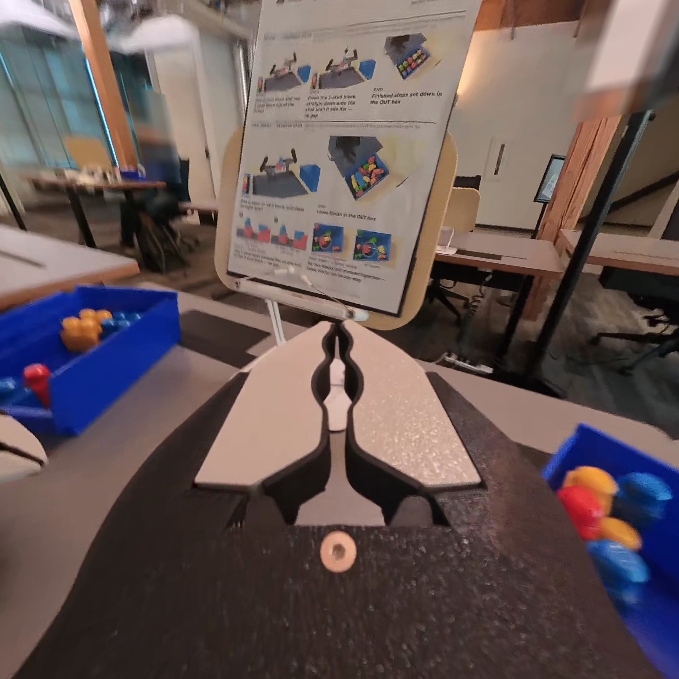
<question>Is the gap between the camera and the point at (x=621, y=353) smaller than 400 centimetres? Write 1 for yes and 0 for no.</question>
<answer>1</answer>
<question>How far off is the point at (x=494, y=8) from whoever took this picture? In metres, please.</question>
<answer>Maybe 4.702 metres.</answer>
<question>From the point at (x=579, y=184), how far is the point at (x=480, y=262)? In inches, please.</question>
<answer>It's about 47.8 inches.</answer>
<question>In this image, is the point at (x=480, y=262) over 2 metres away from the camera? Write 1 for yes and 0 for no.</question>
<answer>0</answer>
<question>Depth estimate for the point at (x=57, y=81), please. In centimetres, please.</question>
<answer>That's 492.2 centimetres.</answer>
